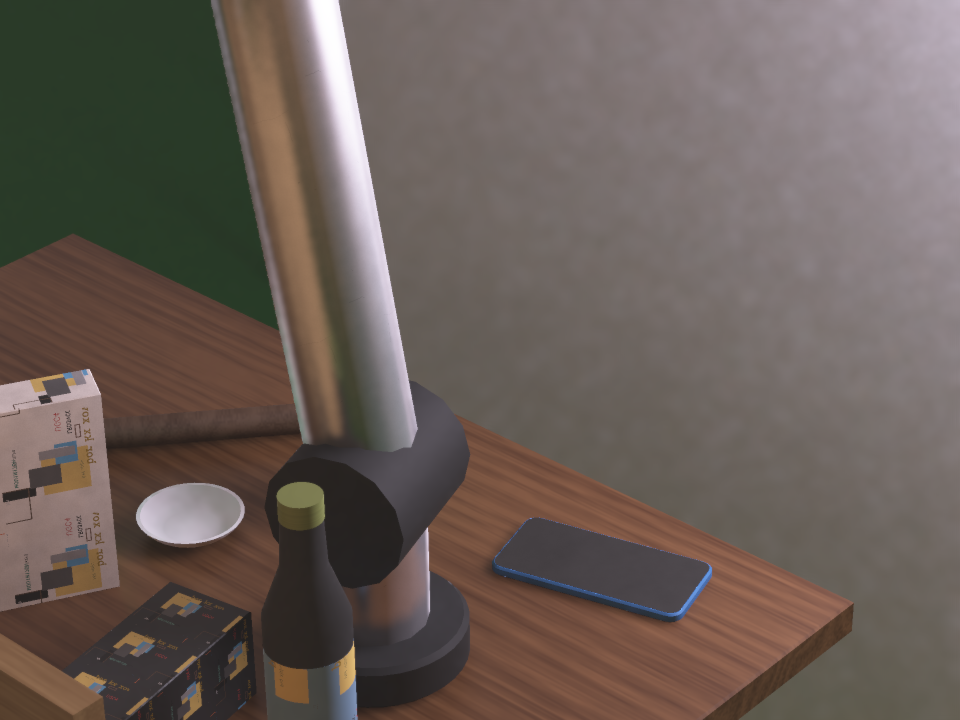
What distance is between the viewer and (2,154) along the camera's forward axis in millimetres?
4035

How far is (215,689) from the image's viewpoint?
6.093 feet

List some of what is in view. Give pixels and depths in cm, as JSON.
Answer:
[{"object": "phone", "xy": [603, 569], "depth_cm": 201.9}]

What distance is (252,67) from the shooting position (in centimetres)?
169.1

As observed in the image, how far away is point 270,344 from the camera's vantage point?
232.5 cm

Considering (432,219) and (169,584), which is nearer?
(169,584)

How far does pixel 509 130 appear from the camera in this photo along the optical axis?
2509 mm

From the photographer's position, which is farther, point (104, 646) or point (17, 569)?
point (17, 569)

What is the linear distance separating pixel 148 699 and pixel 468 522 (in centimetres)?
38.1

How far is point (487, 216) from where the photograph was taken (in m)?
2.577

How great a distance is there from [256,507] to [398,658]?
27.2 cm

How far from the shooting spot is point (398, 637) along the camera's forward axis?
1898 mm

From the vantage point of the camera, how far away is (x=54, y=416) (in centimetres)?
192.8

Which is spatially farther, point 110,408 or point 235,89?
point 110,408

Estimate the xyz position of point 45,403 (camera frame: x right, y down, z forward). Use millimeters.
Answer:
(-311, 31, 1921)

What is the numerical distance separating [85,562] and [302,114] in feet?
1.520

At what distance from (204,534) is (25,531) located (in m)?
0.159

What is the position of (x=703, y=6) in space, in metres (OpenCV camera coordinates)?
(0.190, -0.301, 2.284)
